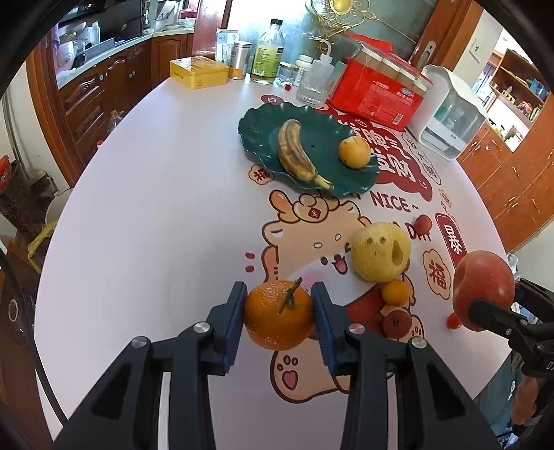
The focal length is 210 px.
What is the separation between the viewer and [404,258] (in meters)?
0.20

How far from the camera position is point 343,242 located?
0.26 m

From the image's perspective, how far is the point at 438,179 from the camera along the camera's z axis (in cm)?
45.6

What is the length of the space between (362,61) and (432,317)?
54.2 cm

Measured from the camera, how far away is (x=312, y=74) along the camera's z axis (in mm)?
461

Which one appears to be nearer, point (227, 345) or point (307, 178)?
point (227, 345)

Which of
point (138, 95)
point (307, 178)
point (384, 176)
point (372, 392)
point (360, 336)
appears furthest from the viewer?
point (138, 95)

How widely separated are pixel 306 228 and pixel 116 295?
0.741 feet

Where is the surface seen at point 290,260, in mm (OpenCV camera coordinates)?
(16, 27, 226)

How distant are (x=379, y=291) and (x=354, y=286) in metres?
0.04

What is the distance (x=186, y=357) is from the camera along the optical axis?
6.1 centimetres

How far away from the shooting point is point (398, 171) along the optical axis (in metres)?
0.39

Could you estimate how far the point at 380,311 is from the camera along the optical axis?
21.8 cm

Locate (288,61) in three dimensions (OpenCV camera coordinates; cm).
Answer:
(3.7, -52.0, 48.4)

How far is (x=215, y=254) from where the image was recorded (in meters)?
0.21

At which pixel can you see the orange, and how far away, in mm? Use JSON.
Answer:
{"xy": [277, 317], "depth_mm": 98}

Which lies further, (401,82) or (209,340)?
(401,82)

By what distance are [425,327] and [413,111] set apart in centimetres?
59.8
